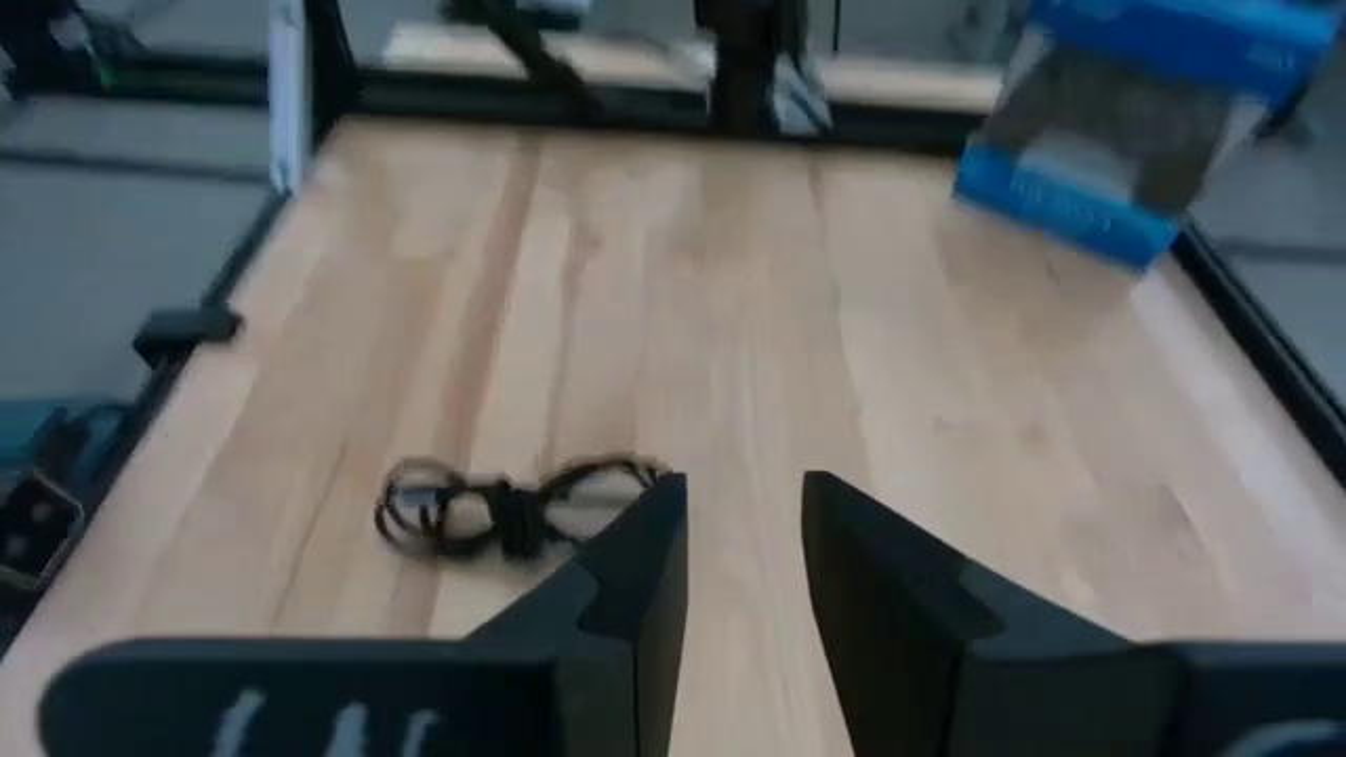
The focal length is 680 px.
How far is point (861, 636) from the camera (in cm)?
8.0
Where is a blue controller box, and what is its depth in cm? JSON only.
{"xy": [1147, 80], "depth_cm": 45.9}
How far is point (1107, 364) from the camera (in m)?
0.47
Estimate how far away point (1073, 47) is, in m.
0.47
